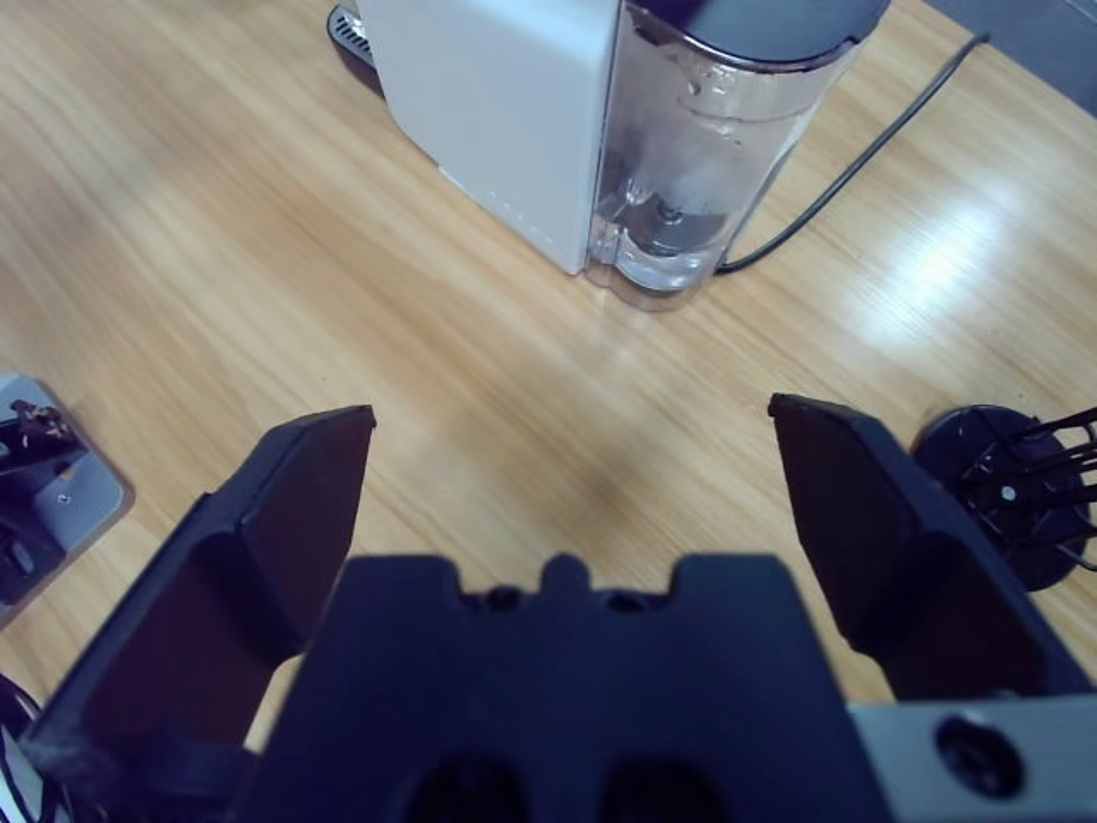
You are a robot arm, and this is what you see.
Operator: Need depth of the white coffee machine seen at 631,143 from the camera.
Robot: 22.1 centimeters.
